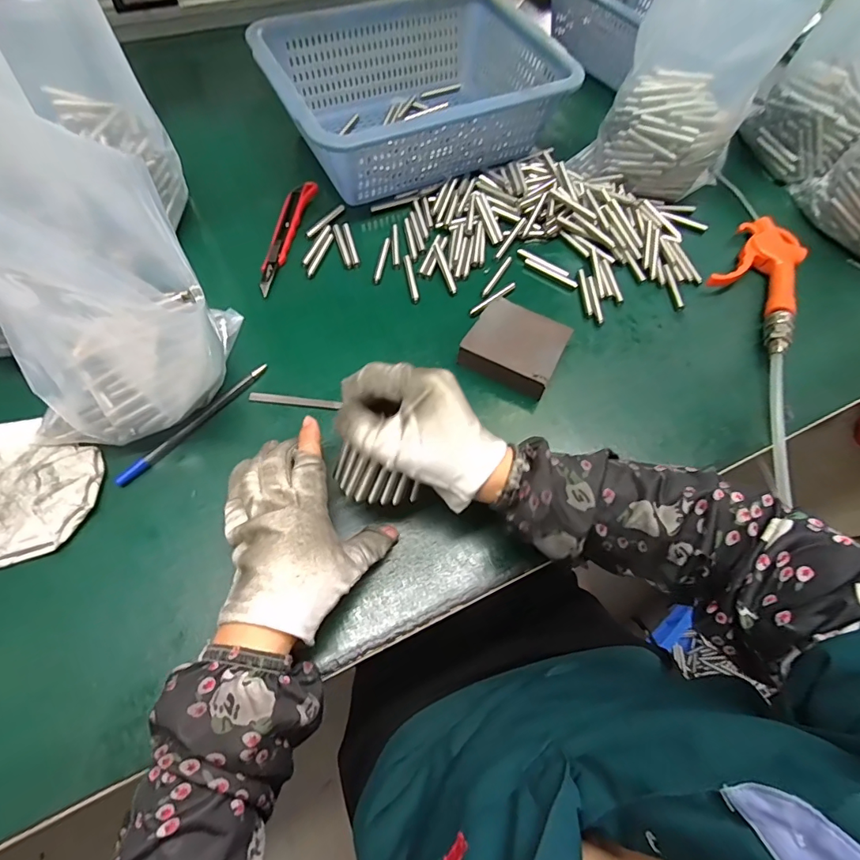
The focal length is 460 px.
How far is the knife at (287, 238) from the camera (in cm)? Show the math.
Opposite edges: (313, 181), (261, 294)
True size parallel to the image plane: about 12.7 cm
Size in the image = sqrt((313 - 261)^2 + (294 - 181)^2) = 124 px
Distance = focal length * true size / size in the image = 460 * 12.7 / 124 = 47.1 cm
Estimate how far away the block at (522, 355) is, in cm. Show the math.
Opposite edges: (470, 328), (556, 368)
True size parallel to the image plane: about 8.4 cm
Size in the image = sqrt((556 - 470)^2 + (368 - 328)^2) = 95 px
Distance = focal length * true size / size in the image = 460 * 8.4 / 95 = 40.7 cm
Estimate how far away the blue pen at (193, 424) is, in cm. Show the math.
Opposite edges: (115, 485), (266, 369)
True size parallel to the image plane: about 15.4 cm
Size in the image = sqrt((266 - 115)^2 + (485 - 369)^2) = 190 px
Distance = focal length * true size / size in the image = 460 * 15.4 / 190 = 37.3 cm
